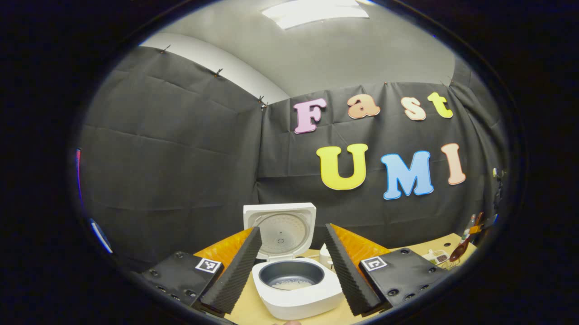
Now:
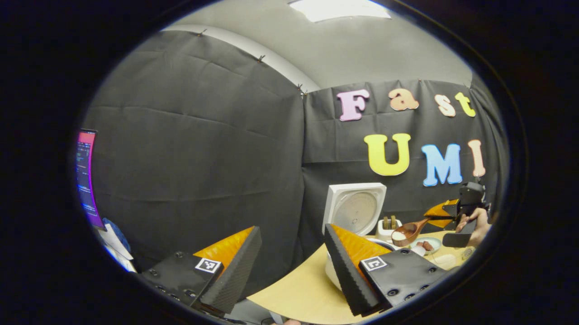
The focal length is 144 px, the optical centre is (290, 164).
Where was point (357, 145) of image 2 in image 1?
[310, 158]
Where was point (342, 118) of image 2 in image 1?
[296, 130]
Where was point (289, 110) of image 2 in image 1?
[244, 124]
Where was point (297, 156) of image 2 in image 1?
[251, 171]
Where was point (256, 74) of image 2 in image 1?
[210, 89]
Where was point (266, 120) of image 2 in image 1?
[216, 136]
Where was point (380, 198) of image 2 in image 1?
[309, 219]
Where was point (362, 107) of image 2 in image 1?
[317, 118]
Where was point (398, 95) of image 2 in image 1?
[357, 101]
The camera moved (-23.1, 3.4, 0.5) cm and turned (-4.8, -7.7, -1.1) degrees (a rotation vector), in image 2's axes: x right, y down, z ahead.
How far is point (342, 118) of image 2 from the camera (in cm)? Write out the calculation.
Same point in image 1: (296, 130)
Lens distortion: too large to triangulate
Estimated depth ≈ 113.9 cm
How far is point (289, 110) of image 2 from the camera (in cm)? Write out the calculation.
Same point in image 1: (244, 124)
Lens distortion: too large to triangulate
Estimated depth ≈ 119.2 cm
